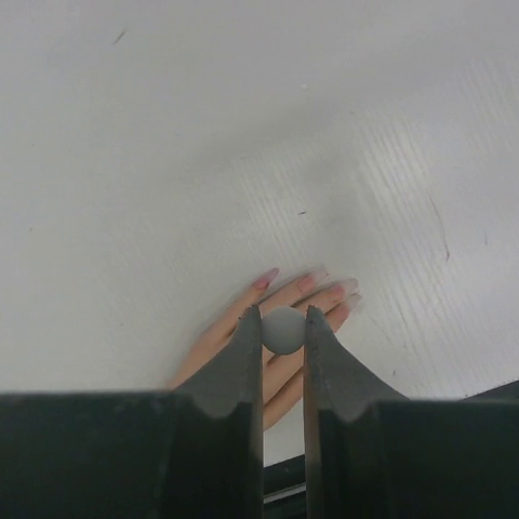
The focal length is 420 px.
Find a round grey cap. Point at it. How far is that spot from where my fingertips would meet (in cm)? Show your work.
Where the fingertips would meet: at (286, 315), depth: about 14.9 cm
Round grey cap: at (283, 332), depth: about 13.6 cm
Forward = object depth - fingertip depth = 13.6 - 14.9 = -1.3 cm
Right of the fingertips: about -0.1 cm
Down from the fingertips: about 0.4 cm
Total distance = sqrt(forward^2 + right^2 + down^2) = sqrt((-1.3)^2 + (-0.1)^2 + 0.4^2) = 1.4 cm
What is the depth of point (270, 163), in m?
0.297
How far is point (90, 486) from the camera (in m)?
0.030
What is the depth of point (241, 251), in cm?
31.3
